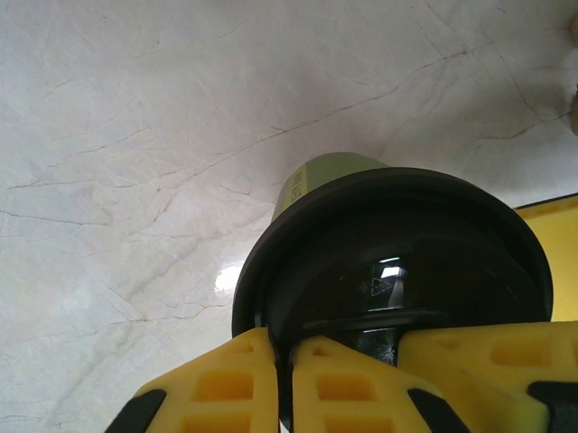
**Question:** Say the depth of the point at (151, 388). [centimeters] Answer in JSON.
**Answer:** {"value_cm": 6}

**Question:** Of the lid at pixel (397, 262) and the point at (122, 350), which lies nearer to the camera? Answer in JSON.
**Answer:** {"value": "lid at pixel (397, 262)"}

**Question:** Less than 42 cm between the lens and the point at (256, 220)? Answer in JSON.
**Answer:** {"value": true}

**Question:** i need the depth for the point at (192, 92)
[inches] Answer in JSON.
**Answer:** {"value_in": 7}

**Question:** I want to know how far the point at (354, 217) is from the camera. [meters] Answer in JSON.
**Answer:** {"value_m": 0.08}

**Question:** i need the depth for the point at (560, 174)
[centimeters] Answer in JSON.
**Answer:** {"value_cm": 19}

